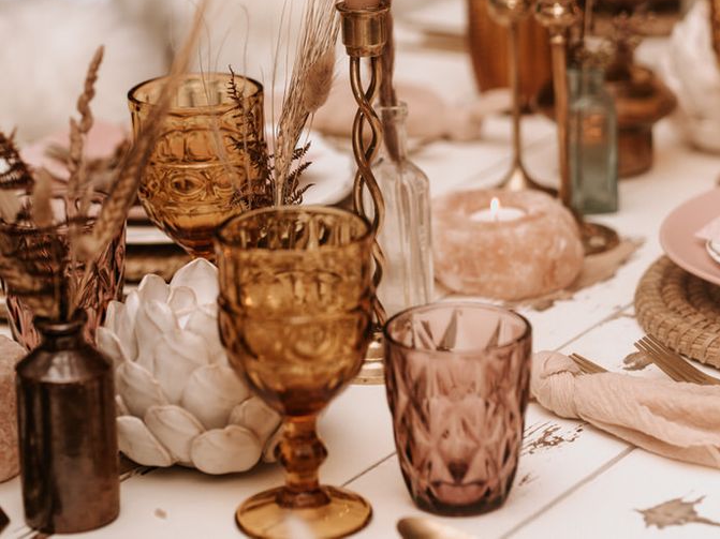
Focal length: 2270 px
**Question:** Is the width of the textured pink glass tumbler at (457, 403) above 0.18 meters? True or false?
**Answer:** false

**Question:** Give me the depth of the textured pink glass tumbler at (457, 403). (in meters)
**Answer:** 1.20 meters

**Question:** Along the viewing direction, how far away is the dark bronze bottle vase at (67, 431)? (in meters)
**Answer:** 1.20 meters

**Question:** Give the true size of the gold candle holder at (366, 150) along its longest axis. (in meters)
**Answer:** 0.22 meters

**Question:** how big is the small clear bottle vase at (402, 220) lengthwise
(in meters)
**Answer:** 0.13 meters

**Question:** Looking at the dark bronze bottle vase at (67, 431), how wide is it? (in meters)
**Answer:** 0.05 meters

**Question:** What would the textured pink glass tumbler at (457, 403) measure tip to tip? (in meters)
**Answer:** 0.11 meters

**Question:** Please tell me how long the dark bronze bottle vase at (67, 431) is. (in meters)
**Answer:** 0.11 meters

